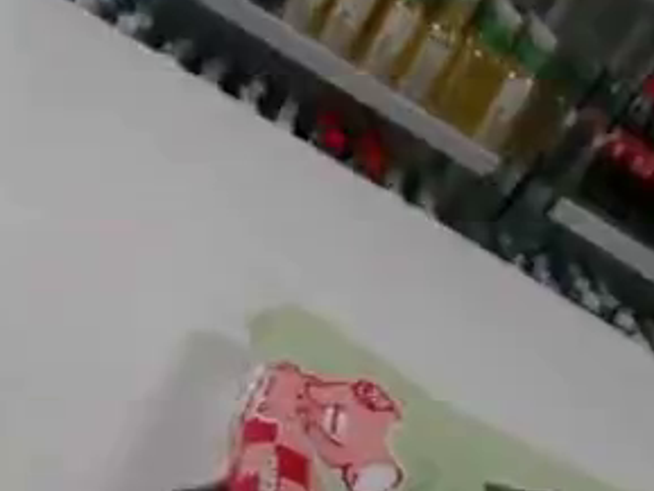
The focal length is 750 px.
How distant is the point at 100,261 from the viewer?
0.292 metres

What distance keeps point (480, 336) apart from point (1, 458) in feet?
0.986

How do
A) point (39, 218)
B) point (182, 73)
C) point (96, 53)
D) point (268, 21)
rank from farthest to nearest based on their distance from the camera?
point (268, 21), point (182, 73), point (96, 53), point (39, 218)

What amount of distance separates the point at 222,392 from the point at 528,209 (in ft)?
3.249

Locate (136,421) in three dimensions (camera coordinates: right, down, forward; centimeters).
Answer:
(-6.0, 5.6, 23.1)

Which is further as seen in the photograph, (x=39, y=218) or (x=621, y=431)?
(x=621, y=431)

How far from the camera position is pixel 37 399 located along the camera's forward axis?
0.216 meters

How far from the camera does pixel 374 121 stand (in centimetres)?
144.3

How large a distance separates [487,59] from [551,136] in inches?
6.55

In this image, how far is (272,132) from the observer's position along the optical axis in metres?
0.527

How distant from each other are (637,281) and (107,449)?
5.103 feet

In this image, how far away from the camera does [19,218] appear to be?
28.6 cm

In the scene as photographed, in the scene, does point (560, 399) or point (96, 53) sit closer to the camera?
point (560, 399)

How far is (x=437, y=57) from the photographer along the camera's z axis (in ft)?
4.014

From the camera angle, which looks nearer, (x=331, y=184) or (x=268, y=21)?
(x=331, y=184)

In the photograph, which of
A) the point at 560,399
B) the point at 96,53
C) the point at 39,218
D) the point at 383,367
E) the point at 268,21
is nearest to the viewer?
the point at 39,218

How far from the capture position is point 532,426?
37.6cm

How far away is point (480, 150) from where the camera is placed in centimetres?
124.4

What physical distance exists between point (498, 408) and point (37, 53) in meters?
0.313

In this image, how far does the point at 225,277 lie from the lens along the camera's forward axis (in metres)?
0.334

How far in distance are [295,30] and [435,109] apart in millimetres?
263

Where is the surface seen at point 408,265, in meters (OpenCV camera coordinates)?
(0.050, 0.013, 0.463)

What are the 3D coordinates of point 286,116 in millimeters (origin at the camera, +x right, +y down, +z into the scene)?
(-71, -221, 1325)
